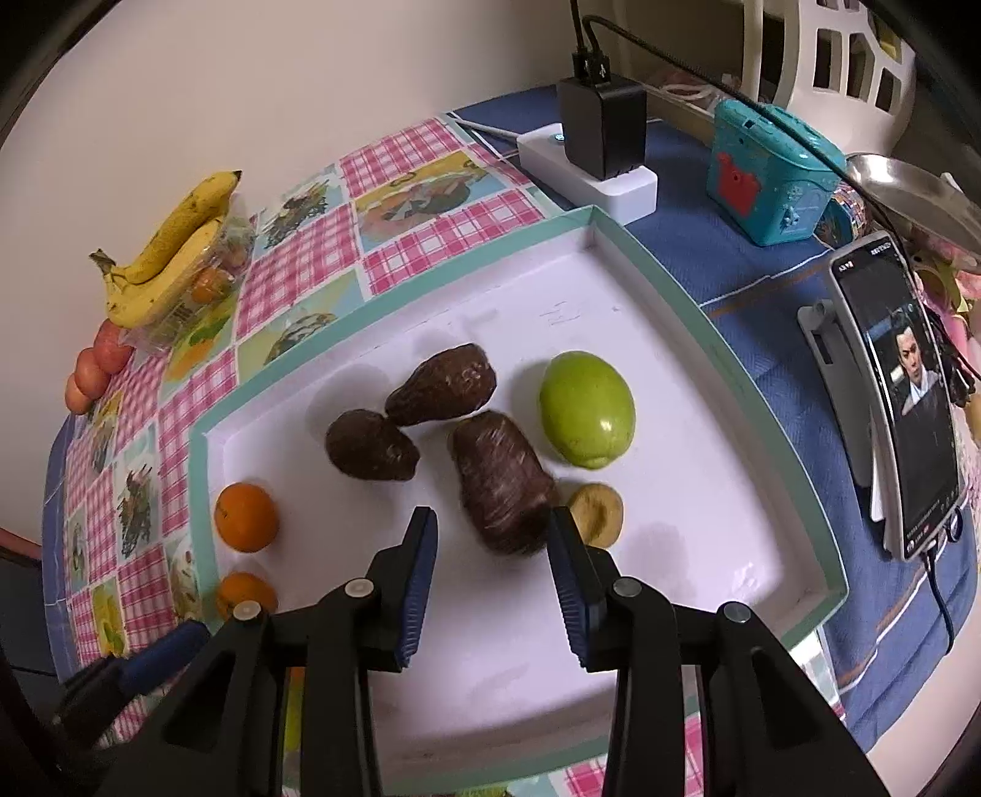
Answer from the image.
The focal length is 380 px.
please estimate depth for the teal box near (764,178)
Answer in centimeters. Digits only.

14.0

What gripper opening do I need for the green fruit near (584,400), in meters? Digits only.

0.035

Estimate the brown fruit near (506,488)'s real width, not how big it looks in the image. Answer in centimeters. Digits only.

3.0

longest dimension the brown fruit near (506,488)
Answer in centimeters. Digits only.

5.2

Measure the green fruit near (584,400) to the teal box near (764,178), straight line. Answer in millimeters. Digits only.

185

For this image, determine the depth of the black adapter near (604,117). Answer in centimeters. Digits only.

14.6

